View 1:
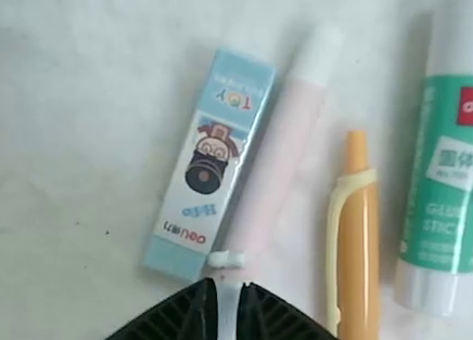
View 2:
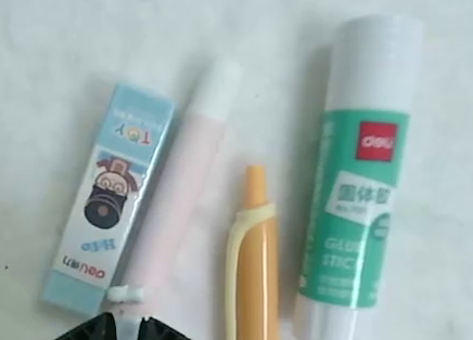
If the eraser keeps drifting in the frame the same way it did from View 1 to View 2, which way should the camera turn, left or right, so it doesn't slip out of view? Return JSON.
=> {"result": "left"}
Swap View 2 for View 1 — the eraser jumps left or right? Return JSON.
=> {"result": "right"}
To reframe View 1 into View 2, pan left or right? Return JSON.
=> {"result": "right"}
